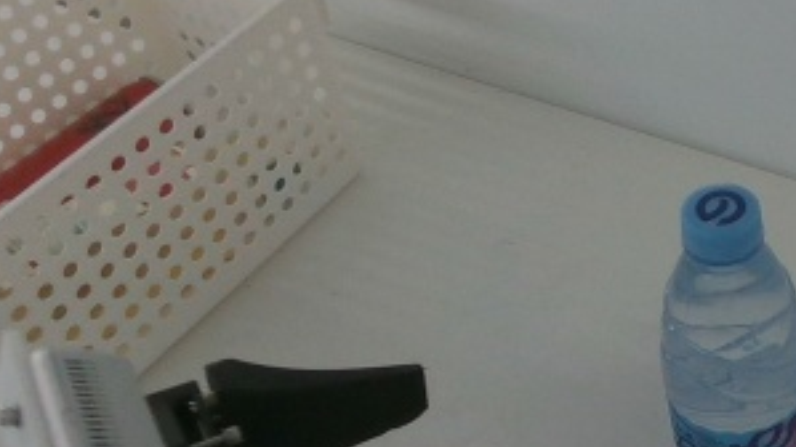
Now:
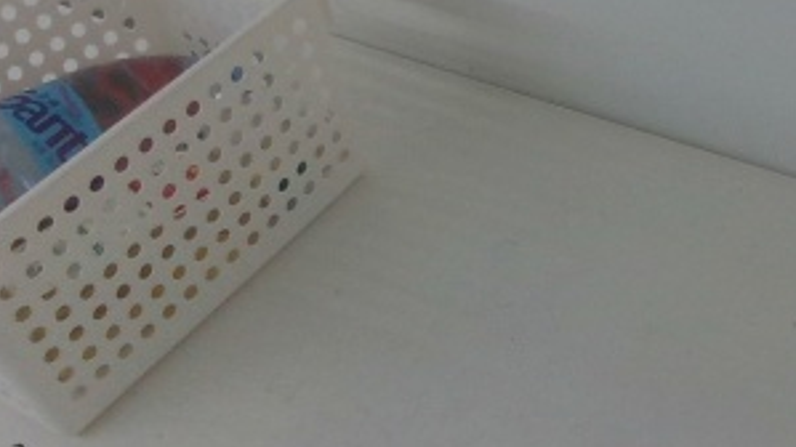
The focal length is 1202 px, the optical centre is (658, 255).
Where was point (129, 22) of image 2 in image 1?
[125, 22]
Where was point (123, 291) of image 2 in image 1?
[120, 290]
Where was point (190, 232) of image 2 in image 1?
[186, 232]
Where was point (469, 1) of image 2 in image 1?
[467, 0]
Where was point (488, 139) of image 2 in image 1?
[486, 139]
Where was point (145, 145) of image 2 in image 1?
[141, 144]
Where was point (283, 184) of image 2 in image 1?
[279, 184]
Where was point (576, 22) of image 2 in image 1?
[574, 21]
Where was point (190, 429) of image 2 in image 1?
hidden
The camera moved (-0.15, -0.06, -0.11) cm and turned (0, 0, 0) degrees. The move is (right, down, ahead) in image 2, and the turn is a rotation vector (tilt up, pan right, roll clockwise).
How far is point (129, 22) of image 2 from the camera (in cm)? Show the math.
Match in image 1: (125, 22)
Lens distortion: small
Corrected for the turn = (125, 22) rotated by (0, 0, 0) degrees = (125, 22)
Shift in x = 125 - 129 = -4 px, too small to triangulate
Depth ~ 73.2 cm
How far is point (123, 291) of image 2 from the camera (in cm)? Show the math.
Match in image 1: (120, 290)
Lens distortion: small
Corrected for the turn = (120, 290) rotated by (0, 0, 0) degrees = (120, 290)
Shift in x = 120 - 123 = -3 px, too small to triangulate
Depth ~ 60.3 cm
